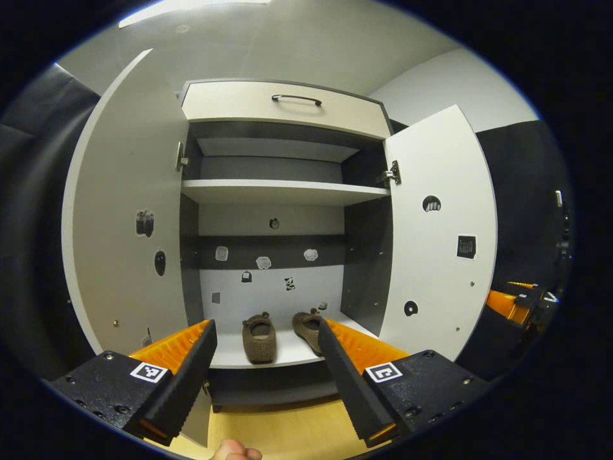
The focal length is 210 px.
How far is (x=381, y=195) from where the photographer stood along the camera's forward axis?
496mm

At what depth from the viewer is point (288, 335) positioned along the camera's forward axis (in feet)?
1.720

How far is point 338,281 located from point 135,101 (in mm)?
775

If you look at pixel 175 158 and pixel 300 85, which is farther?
pixel 300 85

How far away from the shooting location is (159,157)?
0.209 metres

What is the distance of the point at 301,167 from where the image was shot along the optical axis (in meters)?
0.684

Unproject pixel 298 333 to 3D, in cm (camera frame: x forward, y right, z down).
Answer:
(51.2, -1.0, 33.3)

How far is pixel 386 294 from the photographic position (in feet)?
1.572

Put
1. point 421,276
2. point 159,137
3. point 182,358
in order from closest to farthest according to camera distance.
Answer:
1. point 182,358
2. point 159,137
3. point 421,276

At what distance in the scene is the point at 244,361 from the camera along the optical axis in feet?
1.229

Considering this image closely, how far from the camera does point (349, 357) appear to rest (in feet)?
0.297

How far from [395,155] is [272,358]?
0.604 meters

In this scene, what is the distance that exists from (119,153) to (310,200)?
1.650 feet

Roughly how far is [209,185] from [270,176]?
32.7 centimetres

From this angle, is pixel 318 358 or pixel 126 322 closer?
pixel 126 322

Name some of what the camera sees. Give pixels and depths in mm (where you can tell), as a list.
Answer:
- handle (296, 99): 395 mm
- open shoe cabinet (281, 191)

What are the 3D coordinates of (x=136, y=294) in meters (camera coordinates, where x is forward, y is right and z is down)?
(0.145, -0.169, 0.076)

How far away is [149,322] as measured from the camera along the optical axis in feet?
0.525
